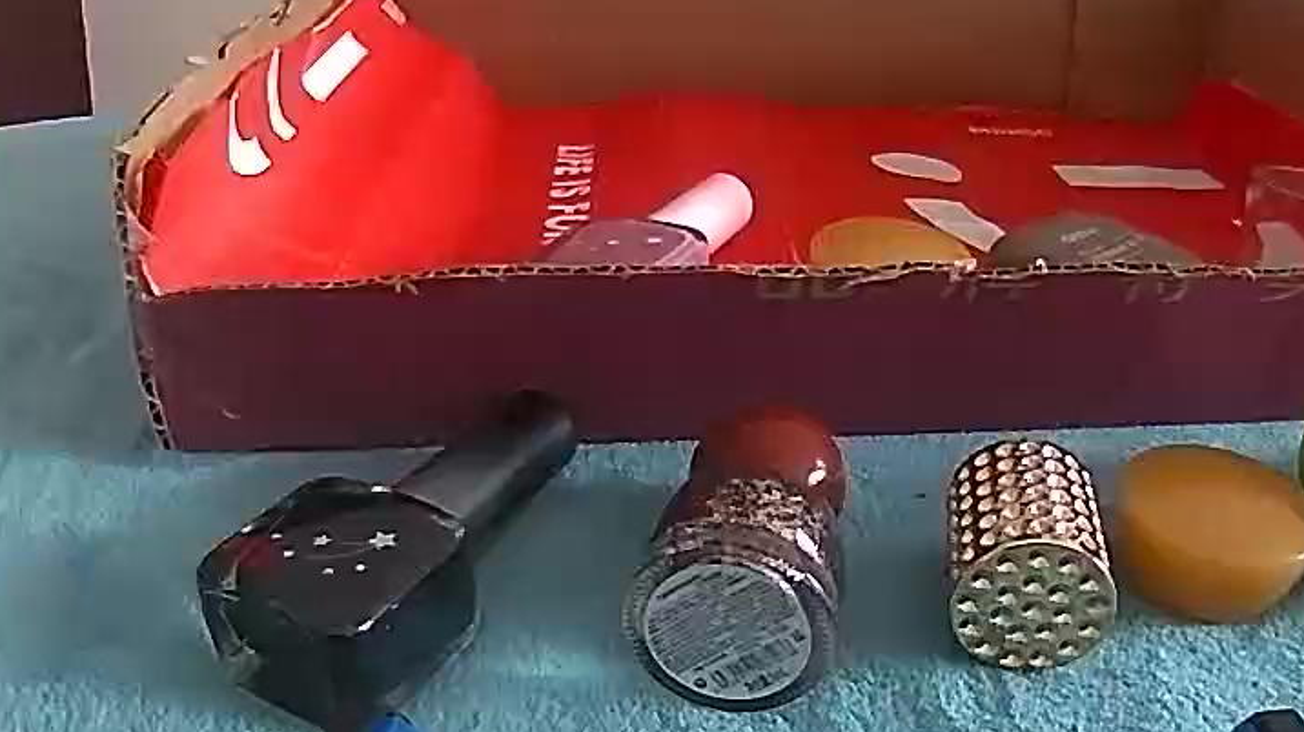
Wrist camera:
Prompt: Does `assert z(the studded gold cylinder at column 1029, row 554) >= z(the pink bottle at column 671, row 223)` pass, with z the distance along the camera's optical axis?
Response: no

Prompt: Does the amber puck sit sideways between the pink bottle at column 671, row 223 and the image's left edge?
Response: no

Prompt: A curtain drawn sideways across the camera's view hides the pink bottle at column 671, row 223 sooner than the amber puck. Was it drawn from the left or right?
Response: left

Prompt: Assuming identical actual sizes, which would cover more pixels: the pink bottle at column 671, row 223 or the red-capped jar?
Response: the red-capped jar

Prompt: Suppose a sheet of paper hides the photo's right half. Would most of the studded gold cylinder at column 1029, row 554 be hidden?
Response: yes

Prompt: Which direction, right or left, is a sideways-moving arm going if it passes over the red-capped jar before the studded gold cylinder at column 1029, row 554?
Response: right

